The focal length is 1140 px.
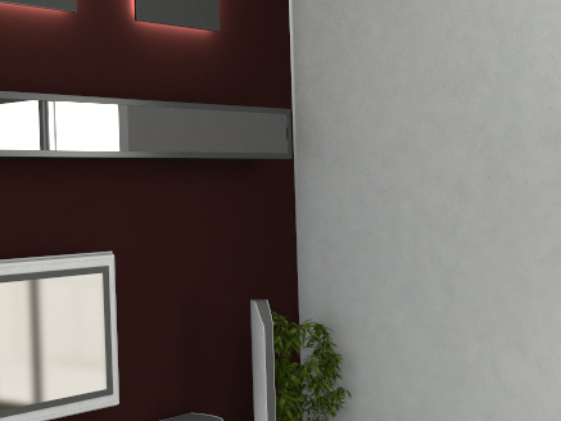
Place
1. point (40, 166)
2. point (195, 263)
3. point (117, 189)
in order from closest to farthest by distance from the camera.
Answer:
1. point (40, 166)
2. point (117, 189)
3. point (195, 263)

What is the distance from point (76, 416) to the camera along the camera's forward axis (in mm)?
5943

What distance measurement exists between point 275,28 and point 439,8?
113 cm

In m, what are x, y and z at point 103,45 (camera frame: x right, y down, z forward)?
(-0.95, -0.89, 6.13)

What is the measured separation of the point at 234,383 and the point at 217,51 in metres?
2.01

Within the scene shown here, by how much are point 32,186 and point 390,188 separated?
7.42 feet

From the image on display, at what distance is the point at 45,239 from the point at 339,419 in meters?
2.43

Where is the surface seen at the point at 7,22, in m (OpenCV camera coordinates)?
(-1.35, -0.93, 5.64)

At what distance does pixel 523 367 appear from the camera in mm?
6413

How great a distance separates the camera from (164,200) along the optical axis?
648 centimetres

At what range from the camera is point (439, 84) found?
670 centimetres

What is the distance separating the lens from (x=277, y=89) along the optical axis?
7287 mm

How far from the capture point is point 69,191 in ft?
19.5

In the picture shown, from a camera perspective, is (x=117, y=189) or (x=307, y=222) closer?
(x=117, y=189)

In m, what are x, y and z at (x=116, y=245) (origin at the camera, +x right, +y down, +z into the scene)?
(-0.89, 0.19, 6.18)

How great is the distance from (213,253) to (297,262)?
806mm

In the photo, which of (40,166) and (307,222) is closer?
(40,166)

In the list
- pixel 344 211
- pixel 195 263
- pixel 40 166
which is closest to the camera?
pixel 40 166

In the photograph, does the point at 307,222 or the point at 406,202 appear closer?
the point at 406,202

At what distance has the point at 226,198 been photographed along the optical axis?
22.6ft

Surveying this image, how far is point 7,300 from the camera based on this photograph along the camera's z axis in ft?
17.6

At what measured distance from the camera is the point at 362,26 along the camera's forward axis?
7032mm

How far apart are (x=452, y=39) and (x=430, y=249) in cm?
124
